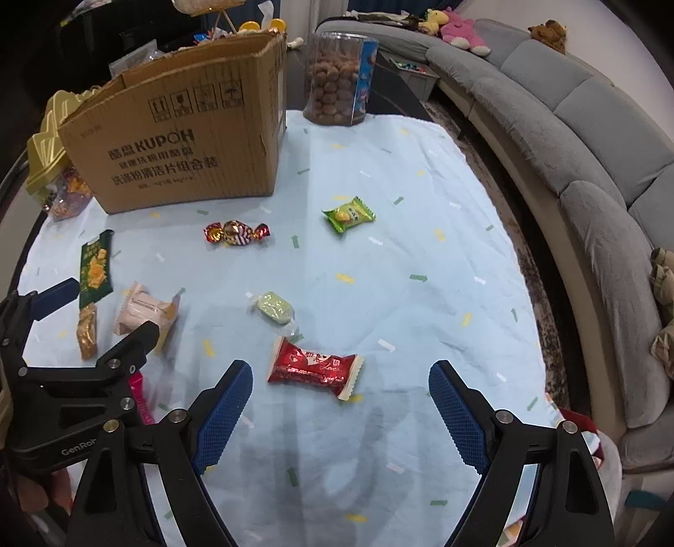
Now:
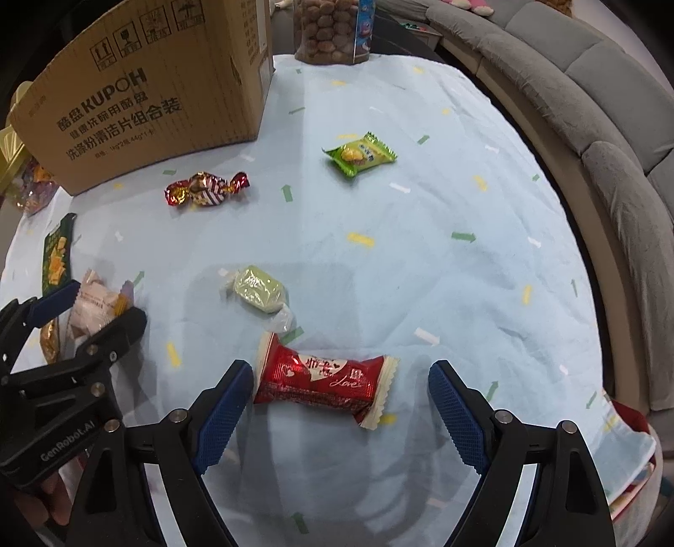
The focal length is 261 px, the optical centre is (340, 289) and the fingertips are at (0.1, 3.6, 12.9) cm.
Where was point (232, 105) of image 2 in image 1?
[258, 170]
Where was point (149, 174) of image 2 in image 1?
[184, 210]
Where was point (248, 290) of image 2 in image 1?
[268, 307]
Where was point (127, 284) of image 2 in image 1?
[176, 296]
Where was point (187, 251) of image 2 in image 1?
[221, 277]
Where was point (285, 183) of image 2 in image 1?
[294, 234]
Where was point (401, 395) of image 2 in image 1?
[366, 381]
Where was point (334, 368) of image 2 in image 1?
[322, 358]
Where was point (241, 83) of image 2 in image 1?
[266, 154]
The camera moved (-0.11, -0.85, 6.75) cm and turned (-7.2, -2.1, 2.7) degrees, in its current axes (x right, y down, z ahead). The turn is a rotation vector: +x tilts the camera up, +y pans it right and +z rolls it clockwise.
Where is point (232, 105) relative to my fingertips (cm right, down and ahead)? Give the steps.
In image 1: (258, 170)
Lens distortion: too large to triangulate
Depth by eye ≈ 13.1 cm
Right of the camera ≈ -7.3 cm
Down from the camera ≈ -12.4 cm
From the fingertips = (right, down, depth) - fingertips = (-7.3, -12.4, 13.1) - (0.1, 3.6, 12.9) = (-7.4, -16.0, 0.2) cm
If I closed now, would that point be between the fingertips? no
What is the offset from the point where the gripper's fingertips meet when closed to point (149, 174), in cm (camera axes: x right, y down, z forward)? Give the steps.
In image 1: (184, 210)
Lens distortion: too large to triangulate
Depth by eye ≈ 15.8 cm
Right of the camera ≈ -16.1 cm
Down from the camera ≈ -9.7 cm
From the fingertips = (right, down, depth) - fingertips = (-16.1, -9.7, 15.8) - (0.1, 3.6, 12.9) = (-16.2, -13.3, 2.9) cm
If I closed now, would that point be between the fingertips? no
